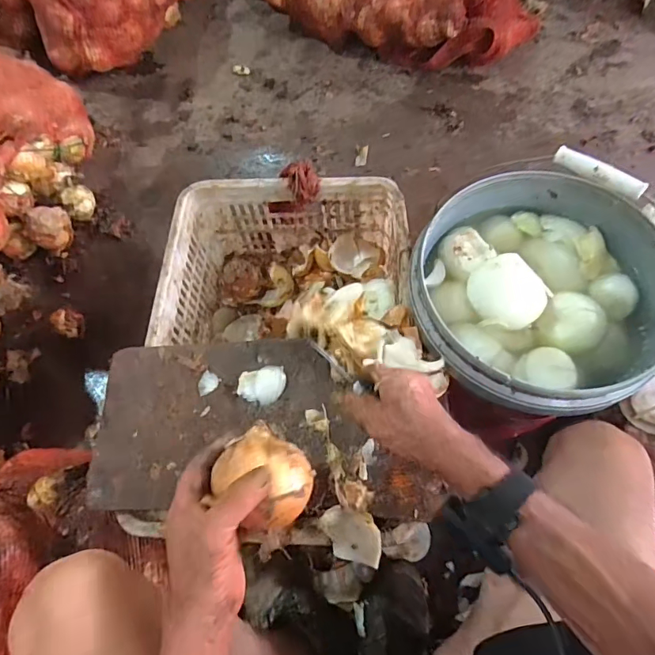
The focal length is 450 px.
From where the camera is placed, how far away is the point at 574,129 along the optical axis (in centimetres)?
102.8

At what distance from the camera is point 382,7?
3.548ft

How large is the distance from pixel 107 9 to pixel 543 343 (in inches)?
46.24

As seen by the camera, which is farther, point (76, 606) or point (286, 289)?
point (286, 289)

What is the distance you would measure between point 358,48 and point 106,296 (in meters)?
0.88

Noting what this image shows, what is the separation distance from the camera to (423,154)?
39.96 inches

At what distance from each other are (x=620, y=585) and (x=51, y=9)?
140.1cm

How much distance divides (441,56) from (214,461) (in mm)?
1155

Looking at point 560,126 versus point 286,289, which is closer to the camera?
point 286,289

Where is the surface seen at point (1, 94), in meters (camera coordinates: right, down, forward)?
(-0.681, -0.486, 0.934)

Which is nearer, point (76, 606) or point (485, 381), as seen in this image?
point (76, 606)

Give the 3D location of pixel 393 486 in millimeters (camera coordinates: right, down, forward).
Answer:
(73, 175, 492)

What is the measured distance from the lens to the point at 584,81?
1.10m

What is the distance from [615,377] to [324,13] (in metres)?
1.08

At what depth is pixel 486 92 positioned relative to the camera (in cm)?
111.9

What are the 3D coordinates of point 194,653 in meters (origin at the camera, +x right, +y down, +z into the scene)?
(-0.094, 0.229, 0.315)

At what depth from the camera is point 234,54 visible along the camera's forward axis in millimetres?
1219

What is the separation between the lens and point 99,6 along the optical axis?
1.01 meters

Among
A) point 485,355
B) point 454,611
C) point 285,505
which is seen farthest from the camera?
point 454,611

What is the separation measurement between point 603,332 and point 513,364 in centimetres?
11.2

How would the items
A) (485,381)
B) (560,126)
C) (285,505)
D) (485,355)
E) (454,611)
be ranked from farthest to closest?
1. (560,126)
2. (454,611)
3. (485,355)
4. (485,381)
5. (285,505)

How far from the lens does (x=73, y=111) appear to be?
1015 mm

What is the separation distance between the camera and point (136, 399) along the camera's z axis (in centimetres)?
54.6
